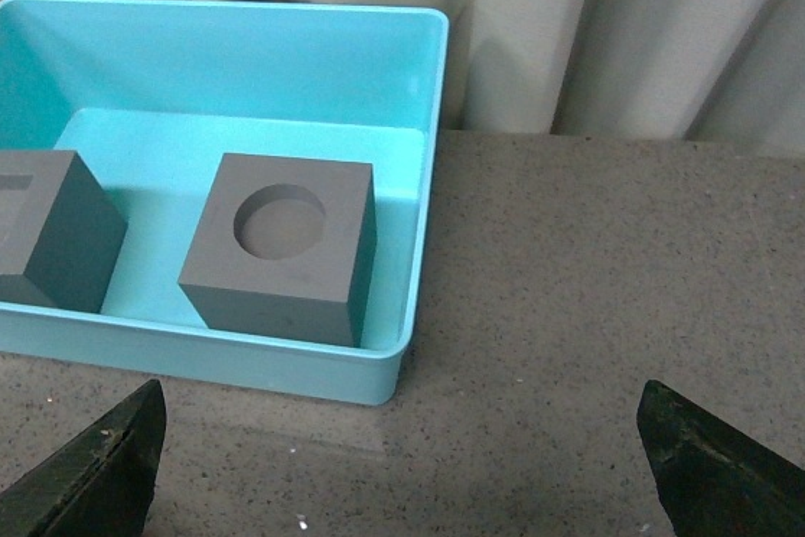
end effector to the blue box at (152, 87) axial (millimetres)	386
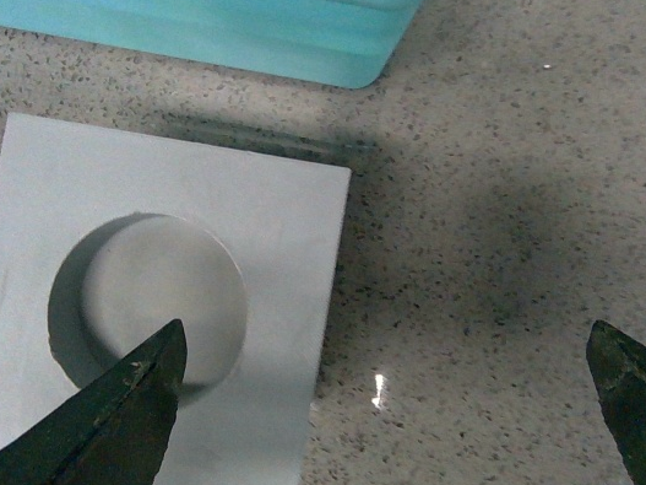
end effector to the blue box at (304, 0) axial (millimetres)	52
